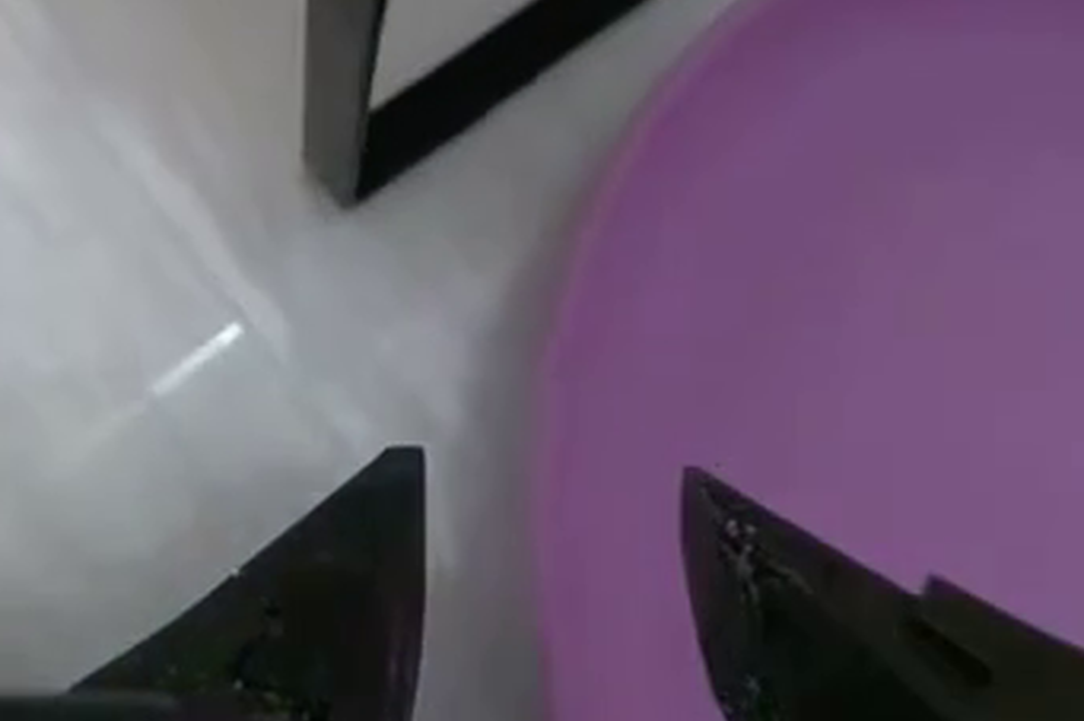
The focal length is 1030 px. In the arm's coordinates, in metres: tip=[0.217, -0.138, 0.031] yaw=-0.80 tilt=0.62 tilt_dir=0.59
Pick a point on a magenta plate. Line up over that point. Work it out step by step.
Magenta plate: pixel (1012, 287)
Spot straight below the gripper: (464, 507)
Offset right in the picture ≈ 0.094 m
Offset up in the picture ≈ 0.037 m
Picture right, in the arm's axes = (cos(yaw), sin(yaw)) = (cos(-0.80), sin(-0.80)) = (0.697, -0.717)
Picture up, in the arm's axes = (-sin(yaw), cos(yaw)) = (0.717, 0.697)
Move = offset right × picture right + offset up × picture up = 0.094 × (0.697, -0.717) + 0.037 × (0.717, 0.697) = (0.092, -0.042) m
New position = tip + move = (0.217, -0.138) + (0.092, -0.042) = (0.309, -0.180) m
Length of the move = √(0.092² + (-0.042)²) = 0.101 m
Already lined up (within 0.02 m)? 0.101 ≥ 0.02, so no
